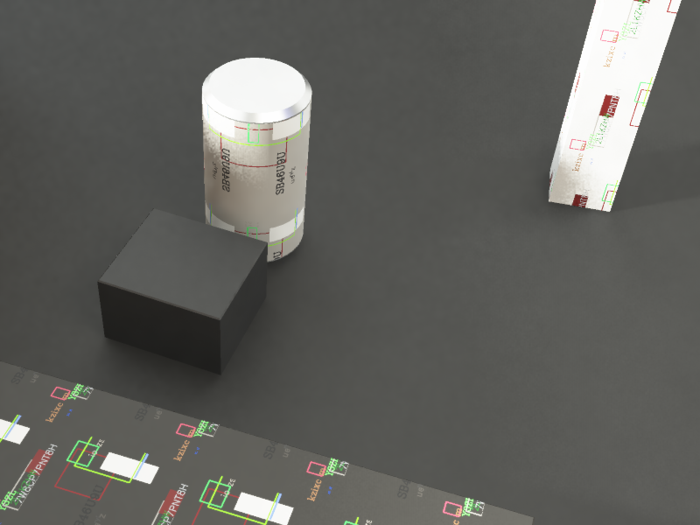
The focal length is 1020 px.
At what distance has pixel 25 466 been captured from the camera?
48.9cm

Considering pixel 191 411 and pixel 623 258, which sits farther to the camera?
pixel 623 258

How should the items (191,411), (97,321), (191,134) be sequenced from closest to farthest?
1. (191,411)
2. (97,321)
3. (191,134)

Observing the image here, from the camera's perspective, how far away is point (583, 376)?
63.1 cm

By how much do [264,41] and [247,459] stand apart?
1.540ft

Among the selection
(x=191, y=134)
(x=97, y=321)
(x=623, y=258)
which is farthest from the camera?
(x=191, y=134)

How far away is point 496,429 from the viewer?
0.60 m

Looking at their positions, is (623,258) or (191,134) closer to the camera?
(623,258)

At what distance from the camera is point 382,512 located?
0.49 meters

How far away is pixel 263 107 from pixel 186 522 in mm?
247

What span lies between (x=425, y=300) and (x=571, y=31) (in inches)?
14.92

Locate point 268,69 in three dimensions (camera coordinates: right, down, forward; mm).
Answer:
(-50, -118, 628)

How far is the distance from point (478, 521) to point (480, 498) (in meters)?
0.07

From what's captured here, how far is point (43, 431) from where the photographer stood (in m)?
0.50

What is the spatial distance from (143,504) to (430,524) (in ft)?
0.45

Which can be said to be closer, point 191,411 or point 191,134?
point 191,411

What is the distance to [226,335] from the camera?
595mm

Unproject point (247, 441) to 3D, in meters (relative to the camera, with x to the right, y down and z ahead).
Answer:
(-0.051, 0.089, 0.510)

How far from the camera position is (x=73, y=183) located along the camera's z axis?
723 millimetres

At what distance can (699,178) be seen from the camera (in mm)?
784

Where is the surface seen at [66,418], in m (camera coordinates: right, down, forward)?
(-0.141, 0.078, 0.511)

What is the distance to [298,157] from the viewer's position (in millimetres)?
630

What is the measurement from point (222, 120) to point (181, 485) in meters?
0.22
